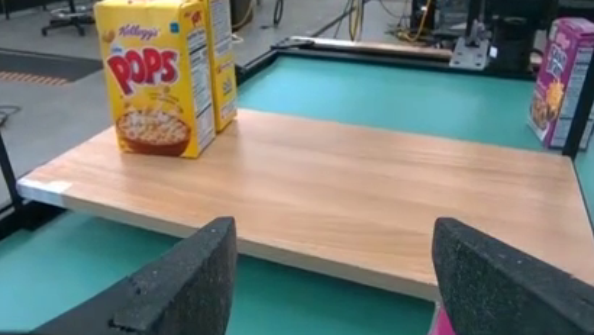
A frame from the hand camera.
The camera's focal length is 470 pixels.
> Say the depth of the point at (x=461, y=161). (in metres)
I'd estimate 0.383 m.
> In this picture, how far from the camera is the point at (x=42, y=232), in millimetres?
That's 372 mm.
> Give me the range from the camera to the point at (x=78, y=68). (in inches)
Looks like 129.0 in.
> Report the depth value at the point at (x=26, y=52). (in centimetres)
The camera is 365.9 cm from the point at (x=26, y=52).
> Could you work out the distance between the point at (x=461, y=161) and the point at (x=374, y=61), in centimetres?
41.8 cm or so.
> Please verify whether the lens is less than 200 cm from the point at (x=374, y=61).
yes
